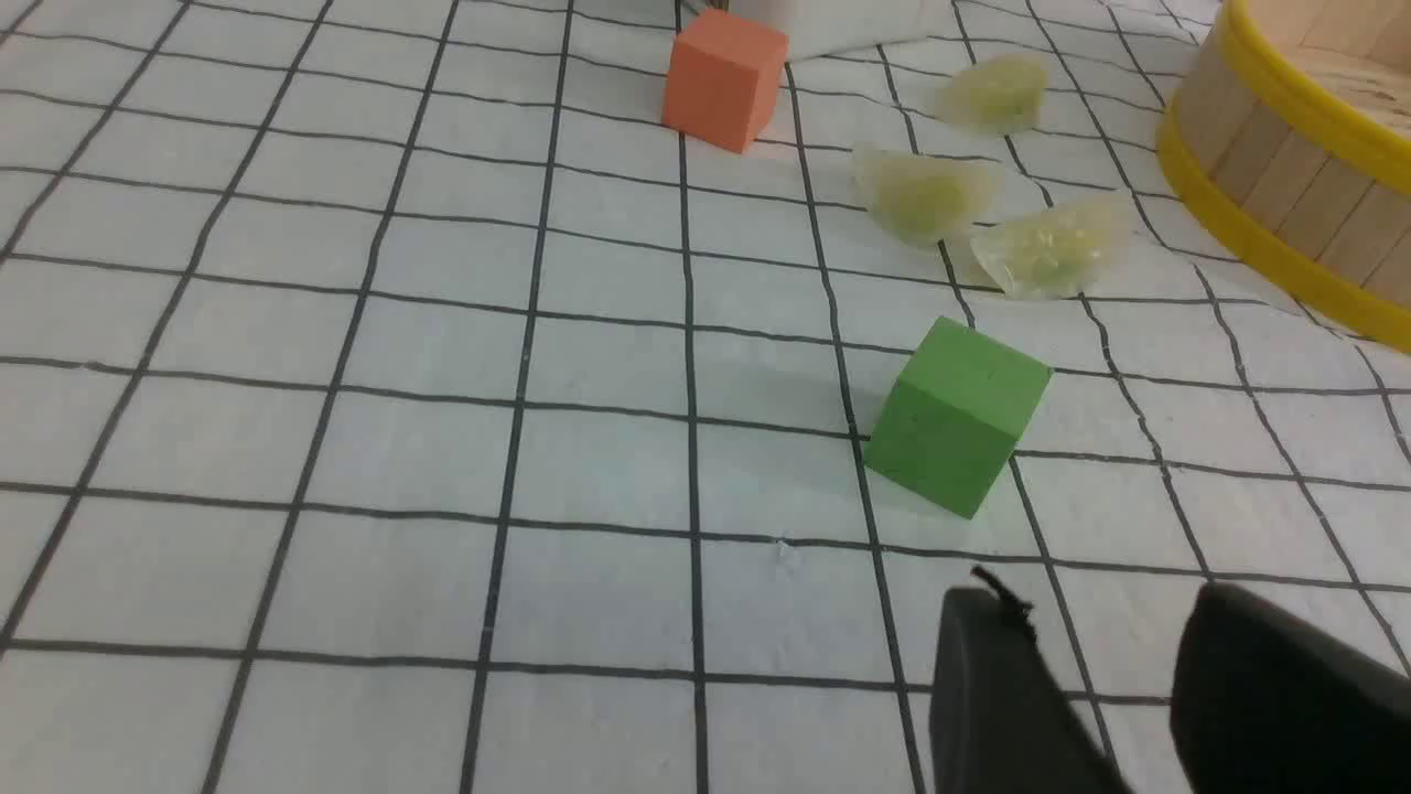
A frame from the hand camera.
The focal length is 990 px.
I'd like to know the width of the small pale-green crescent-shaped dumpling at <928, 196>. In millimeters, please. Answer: about 49 millimeters
